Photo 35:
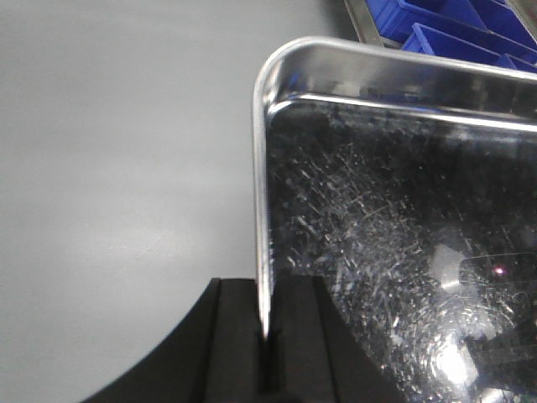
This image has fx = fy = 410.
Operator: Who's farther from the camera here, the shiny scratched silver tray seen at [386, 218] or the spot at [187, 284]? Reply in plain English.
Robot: Probably the spot at [187, 284].
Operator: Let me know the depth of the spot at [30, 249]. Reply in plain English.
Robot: Around 1.164 m.
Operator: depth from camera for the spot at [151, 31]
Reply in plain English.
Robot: That's 1.773 m.
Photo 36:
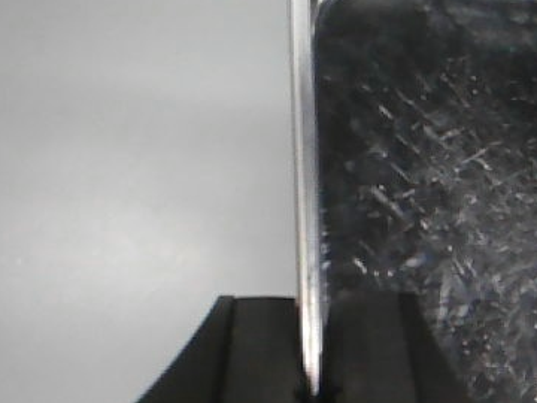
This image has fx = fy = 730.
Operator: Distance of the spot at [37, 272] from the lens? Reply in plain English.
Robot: The camera is 1.234 m from the spot at [37, 272].
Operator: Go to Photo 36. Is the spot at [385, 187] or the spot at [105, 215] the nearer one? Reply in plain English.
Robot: The nearer one is the spot at [385, 187].
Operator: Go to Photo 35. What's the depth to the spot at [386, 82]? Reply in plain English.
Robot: 0.230 m, roughly.
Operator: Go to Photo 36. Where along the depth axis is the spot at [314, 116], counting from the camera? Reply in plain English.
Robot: Its depth is about 0.200 m.
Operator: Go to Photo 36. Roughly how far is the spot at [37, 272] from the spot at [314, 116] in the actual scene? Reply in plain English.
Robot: It's about 1.110 m.
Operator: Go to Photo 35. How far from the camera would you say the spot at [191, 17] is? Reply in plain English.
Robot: Estimated at 1.894 m.
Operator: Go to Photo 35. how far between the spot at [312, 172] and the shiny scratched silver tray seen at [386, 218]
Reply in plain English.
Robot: 0.056 m or so.
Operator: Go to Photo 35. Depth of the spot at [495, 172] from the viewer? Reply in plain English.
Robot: That's 0.299 m.
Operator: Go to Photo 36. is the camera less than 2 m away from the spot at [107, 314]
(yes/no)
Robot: Yes.
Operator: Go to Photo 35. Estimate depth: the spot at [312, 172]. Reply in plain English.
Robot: Close to 0.242 m.
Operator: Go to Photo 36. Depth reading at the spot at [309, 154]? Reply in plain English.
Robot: Approximately 0.185 m.
